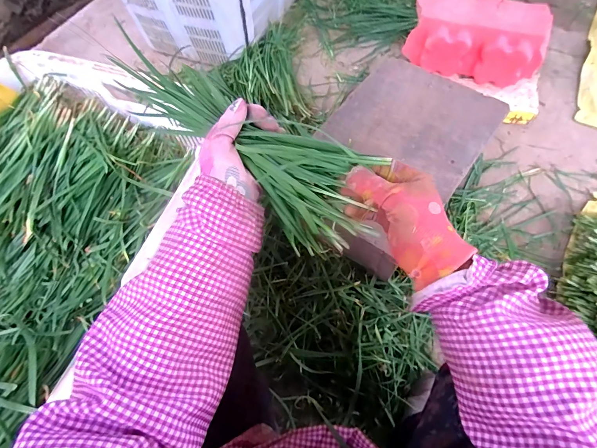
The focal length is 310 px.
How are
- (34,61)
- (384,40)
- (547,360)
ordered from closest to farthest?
(547,360)
(34,61)
(384,40)

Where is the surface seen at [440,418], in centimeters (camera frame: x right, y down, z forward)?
(15.6, 21.3, 33.8)

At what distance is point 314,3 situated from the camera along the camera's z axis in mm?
1147

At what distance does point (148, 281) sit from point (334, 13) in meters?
1.192

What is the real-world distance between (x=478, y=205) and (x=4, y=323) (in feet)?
3.163

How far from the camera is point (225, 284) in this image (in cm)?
30.6

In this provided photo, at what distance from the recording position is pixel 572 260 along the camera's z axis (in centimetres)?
69.0

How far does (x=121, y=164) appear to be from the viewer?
0.557m

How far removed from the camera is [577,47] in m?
0.976

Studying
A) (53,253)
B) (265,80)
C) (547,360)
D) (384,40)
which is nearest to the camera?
(547,360)

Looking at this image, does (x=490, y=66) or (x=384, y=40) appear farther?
(x=384, y=40)

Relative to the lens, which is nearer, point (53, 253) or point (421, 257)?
point (421, 257)

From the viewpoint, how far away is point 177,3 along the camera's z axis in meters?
0.862

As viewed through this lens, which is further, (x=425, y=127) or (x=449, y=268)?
(x=425, y=127)

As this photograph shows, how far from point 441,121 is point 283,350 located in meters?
0.564

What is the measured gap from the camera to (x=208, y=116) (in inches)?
13.13

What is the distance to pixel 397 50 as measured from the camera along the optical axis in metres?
1.019

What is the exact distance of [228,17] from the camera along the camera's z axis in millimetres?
869

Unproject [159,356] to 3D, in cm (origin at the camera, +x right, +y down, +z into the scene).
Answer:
(-11.8, 11.3, 26.4)

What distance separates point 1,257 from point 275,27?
98.8 cm

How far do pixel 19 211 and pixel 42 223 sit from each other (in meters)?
0.043

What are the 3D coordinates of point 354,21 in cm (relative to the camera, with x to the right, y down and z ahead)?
(19.8, -72.1, 110.1)

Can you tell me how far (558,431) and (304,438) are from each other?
0.797 ft
